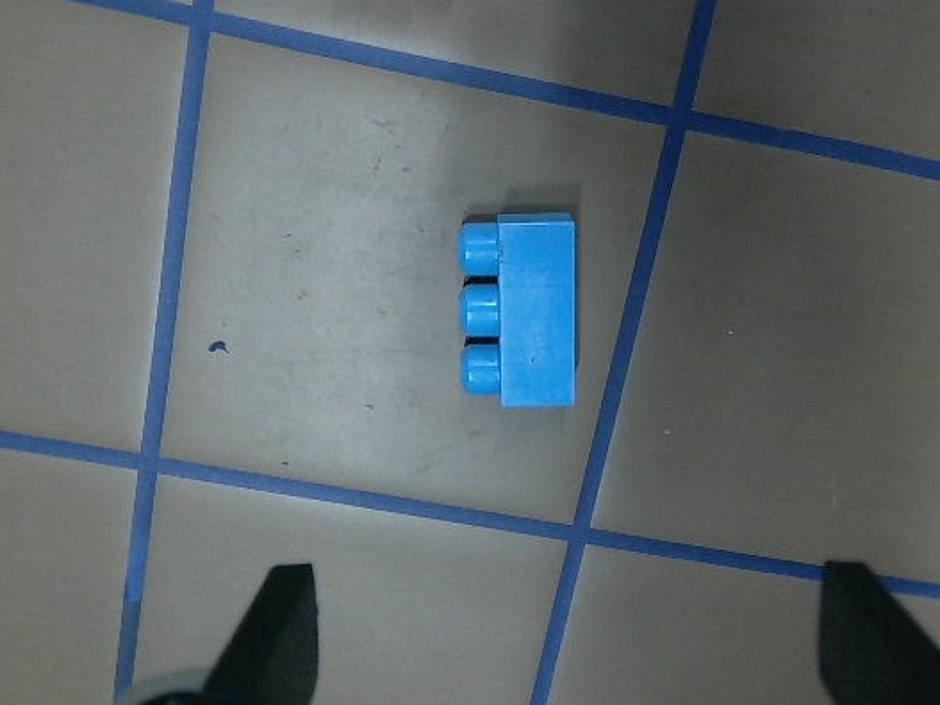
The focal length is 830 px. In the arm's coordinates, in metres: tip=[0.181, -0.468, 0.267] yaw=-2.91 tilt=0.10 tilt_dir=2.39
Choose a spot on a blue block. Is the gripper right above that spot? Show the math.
Blue block: pixel (518, 316)
Spot straight below the gripper: (509, 298)
Gap right in the picture ≈ 0.004 m
Gap up in the picture ≈ -0.010 m
Picture right, in the arm's axes = (cos(yaw), sin(yaw)) = (cos(-2.91), sin(-2.91)) = (-0.973, -0.230)
Picture up, in the arm's axes = (-sin(yaw), cos(yaw)) = (0.230, -0.973)
Move = gap right × picture right + gap up × picture up = 0.004 × (-0.973, -0.230) + (-0.010) × (0.230, -0.973) = (-0.006, 0.009) m
Target = tip + move = (0.181, -0.468) + (-0.006, 0.009) = (0.175, -0.459) m
Length of the move = √((-0.006)² + 0.009²) = 0.011 m
Lined up (within 0.02 m)? 0.011 < 0.02, so yes
